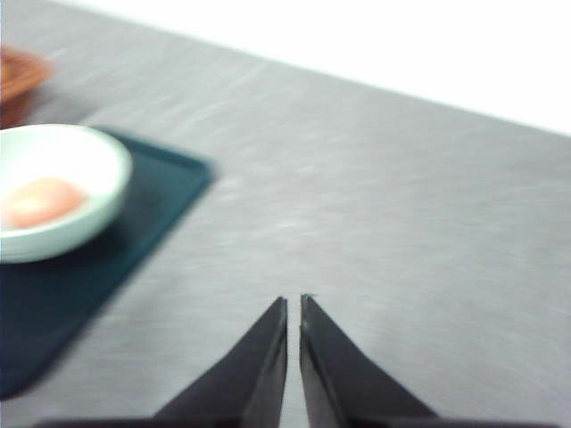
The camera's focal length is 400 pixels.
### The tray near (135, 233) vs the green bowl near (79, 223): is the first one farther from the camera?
Yes.

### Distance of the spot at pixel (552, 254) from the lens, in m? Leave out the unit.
0.412

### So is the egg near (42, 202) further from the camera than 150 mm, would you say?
Yes.

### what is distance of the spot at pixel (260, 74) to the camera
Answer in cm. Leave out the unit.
64.0

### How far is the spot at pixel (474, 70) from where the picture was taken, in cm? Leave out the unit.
59.0

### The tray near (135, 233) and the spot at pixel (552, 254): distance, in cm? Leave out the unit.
40.6

